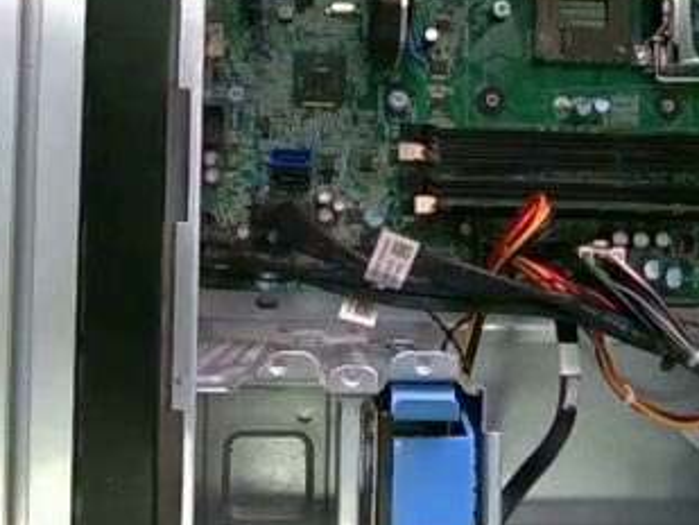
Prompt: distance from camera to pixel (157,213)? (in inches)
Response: approx. 8.2 in

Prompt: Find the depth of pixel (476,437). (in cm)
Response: approx. 23.8 cm

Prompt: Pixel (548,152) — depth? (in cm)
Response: approx. 36.2 cm

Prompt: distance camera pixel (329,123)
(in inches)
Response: approx. 14.4 in

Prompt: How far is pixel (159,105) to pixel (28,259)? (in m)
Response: approx. 0.195 m

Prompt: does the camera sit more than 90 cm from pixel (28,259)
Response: no

